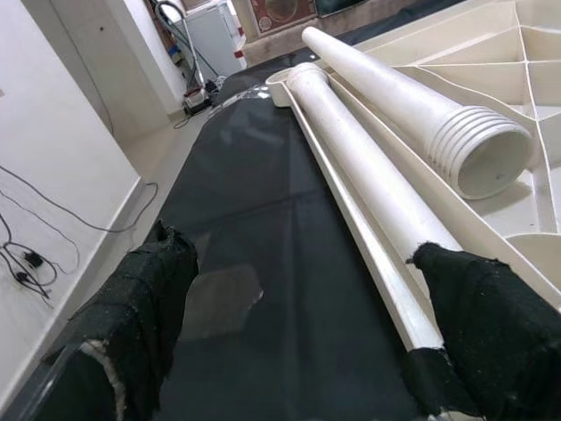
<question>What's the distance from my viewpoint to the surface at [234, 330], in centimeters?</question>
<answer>18.4</answer>
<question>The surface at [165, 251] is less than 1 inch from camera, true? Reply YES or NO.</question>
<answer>NO</answer>
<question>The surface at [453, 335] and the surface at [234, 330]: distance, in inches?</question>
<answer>4.8</answer>
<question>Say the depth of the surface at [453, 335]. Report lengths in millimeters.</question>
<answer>84</answer>
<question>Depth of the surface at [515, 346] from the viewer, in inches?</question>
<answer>2.5</answer>
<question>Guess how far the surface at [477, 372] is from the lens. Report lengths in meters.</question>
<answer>0.075</answer>
